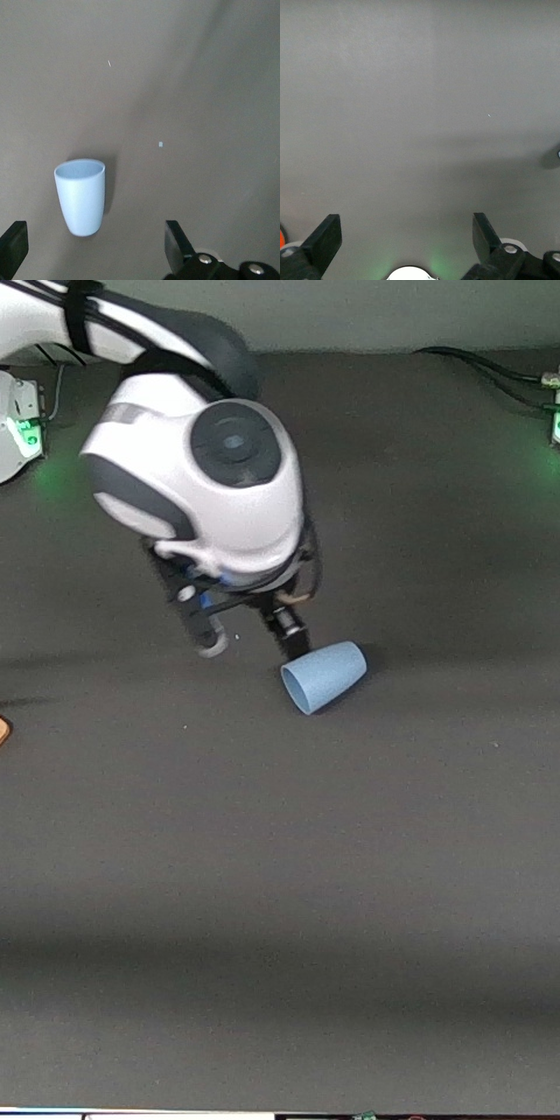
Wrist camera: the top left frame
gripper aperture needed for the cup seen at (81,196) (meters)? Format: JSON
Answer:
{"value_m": 0.072}
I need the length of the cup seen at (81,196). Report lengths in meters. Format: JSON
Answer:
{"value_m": 0.130}
